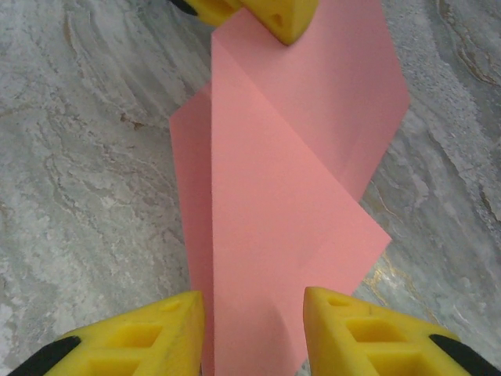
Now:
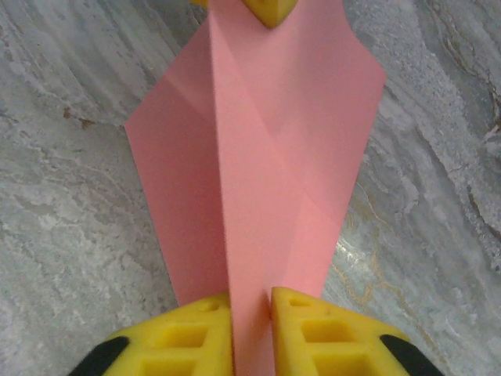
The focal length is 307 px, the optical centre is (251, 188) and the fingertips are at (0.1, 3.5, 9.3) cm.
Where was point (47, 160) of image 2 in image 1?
[107, 154]
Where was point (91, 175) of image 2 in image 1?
[140, 167]
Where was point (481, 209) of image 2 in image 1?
[493, 206]
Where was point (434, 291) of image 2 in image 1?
[442, 279]
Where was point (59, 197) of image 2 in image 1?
[116, 183]
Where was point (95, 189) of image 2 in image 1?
[143, 178]
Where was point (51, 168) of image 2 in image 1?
[110, 160]
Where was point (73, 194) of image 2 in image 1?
[126, 181]
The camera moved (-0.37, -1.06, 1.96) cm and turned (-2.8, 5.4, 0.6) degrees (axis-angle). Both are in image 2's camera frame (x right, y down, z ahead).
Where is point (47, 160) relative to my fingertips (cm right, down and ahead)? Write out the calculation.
Match in image 1: (107, 154)
Lens distortion: small
Corrected for the turn = (107, 154) rotated by (2.8, -5.4, -0.6) degrees = (68, 138)
Disparity in y = 138 - 160 = -22 px
Pixels from centre = 138 - 188 = -50 px
Depth = (focal length · move down - pixels from centre · move ahead) / disparity = (307 · (-1.06) - (-50) · 1.96) / (-22) = (-325.42 - (-98)) / (-22) = -227.42 / (-22) = 10.3 cm
Right of the camera = (x - centre x) · depth / focal length = (47 - 251) · 10.3 / 307 = -6.8 cm
Down from the camera = (y - centre y) · depth / focal length = (160 - 188) · 10.3 / 307 = -0.9 cm
Offset = (right, down, depth) - fingertips = (-6.8, -0.9, 10.3) - (0.1, 3.5, 9.3) = (-6.9, -4.4, 1.0) cm
Would closing now pinch that exact spot? no
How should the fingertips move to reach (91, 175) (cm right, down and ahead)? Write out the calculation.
Match in image 1: (140, 167)
Lens distortion: small
Corrected for the turn = (140, 167) rotated by (2.8, -5.4, -0.6) degrees = (105, 152)
Disparity in y = 152 - 175 = -23 px
Pixels from centre = 152 - 188 = -36 px
Depth = (focal length · move down - pixels from centre · move ahead) / disparity = (307 · (-1.06) - (-36) · 1.96) / (-23) = (-325.42 - (-70.56)) / (-23) = -254.86 / (-23) = 11.1 cm
Right of the camera = (x - centre x) · depth / focal length = (91 - 251) · 11.1 / 307 = -5.8 cm
Down from the camera = (y - centre y) · depth / focal length = (175 - 188) · 11.1 / 307 = -0.5 cm
Offset = (right, down, depth) - fingertips = (-5.8, -0.5, 11.1) - (0.1, 3.5, 9.3) = (-5.9, -4.0, 1.8) cm
Would closing now pinch that exact spot? no
